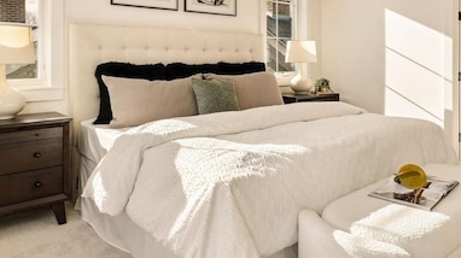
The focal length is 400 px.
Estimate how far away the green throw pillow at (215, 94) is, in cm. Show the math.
Endpoints: (193, 95), (237, 96)
Real size ≈ 30.8 cm
Apparent size = √((237 − 193)² + (96 − 95)²) = 44 px
Depth = focal length × real size ÷ apparent size = 400 × 30.8 ÷ 44 = 280.0 cm
